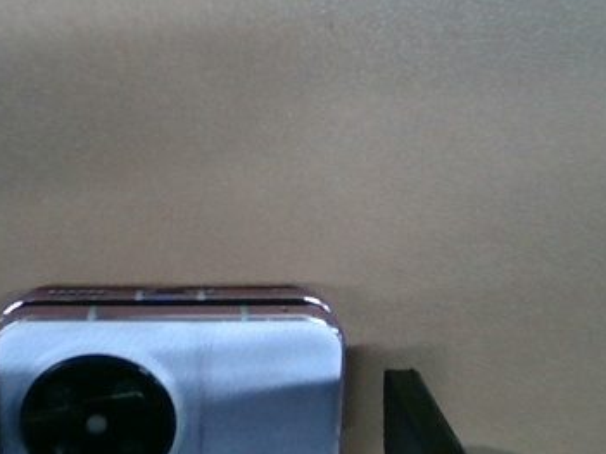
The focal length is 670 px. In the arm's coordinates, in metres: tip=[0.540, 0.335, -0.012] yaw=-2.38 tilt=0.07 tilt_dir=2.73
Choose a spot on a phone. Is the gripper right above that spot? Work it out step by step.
Phone: at (170, 422)
Spot straight below the gripper: (188, 382)
Gap right in the picture ~ -0.003 m
Gap up in the picture ~ 0.007 m, after correcting for the viewing angle (in raw pixels, the point is below the landing spot)
Picture right, in the arm's axes = (cos(yaw), sin(yaw)) = (cos(-2.38), sin(-2.38)) = (-0.724, -0.690)
Picture up, in the arm's axes = (-sin(yaw), cos(yaw)) = (0.690, -0.724)
Move = gap right * picture right + gap up * picture up = -0.003 * (-0.724, -0.690) + 0.007 * (0.690, -0.724) = (0.007, -0.003) m
Target = tip + move = (0.540, 0.335) + (0.007, -0.003) = (0.547, 0.332) m
Length of the move = sqrt(0.007**2 + (-0.003)**2) = 0.008 m
Lined up (within 0.02 m)? 0.008 < 0.02, so yes
